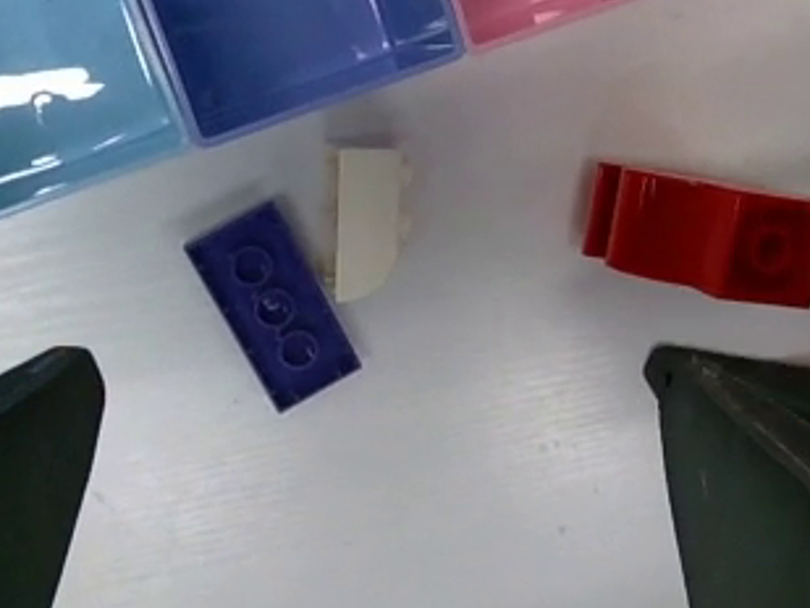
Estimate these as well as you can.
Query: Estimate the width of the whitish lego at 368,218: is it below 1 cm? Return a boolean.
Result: false
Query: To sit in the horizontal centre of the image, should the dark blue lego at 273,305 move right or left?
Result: right
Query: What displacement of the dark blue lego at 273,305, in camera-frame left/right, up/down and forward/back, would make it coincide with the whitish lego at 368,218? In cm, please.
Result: 3.1 to the right, 2.7 up and 2.0 back
